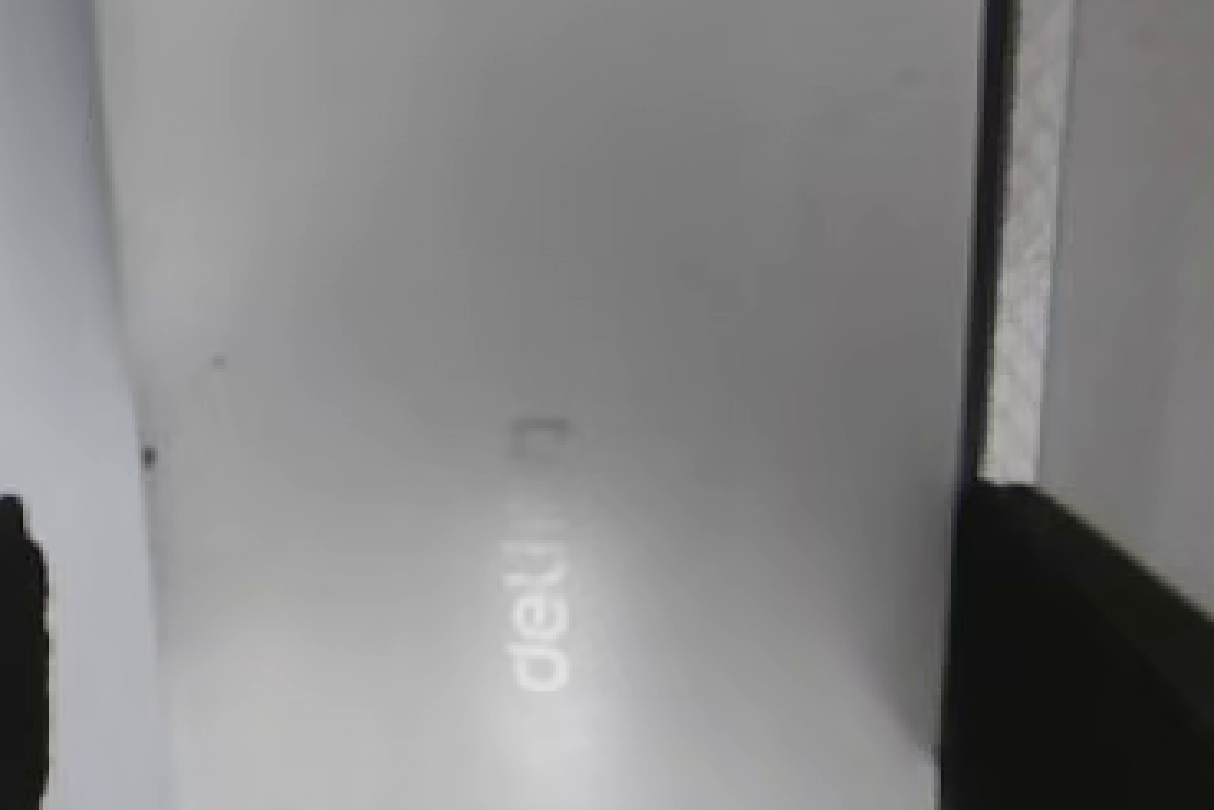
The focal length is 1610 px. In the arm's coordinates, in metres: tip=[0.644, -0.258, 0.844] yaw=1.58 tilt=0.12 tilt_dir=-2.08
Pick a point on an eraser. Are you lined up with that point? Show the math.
Eraser: pixel (547, 360)
Spot straight below the gripper: (518, 414)
Gap right in the image: about 0.004 m
Gap up in the image: about 0.020 m
Image right, in the arm's axes = (cos(yaw), sin(yaw)) = (cos(1.58), sin(1.58)) = (-0.009, 1.000)
Image up, in the arm's axes = (-sin(yaw), cos(yaw)) = (-1.000, -0.009)
Move = gap right * image right + gap up * image up = 0.004 * (-0.009, 1.000) + 0.020 * (-1.000, -0.009) = (-0.020, 0.004) m
Target = tip + move = (0.644, -0.258) + (-0.020, 0.004) = (0.624, -0.254) m
Length of the move = sqrt((-0.020)^2 + 0.004^2) = 0.02040 m
Lined up (within 0.02 m)? 0.02040 >= 0.02, so no
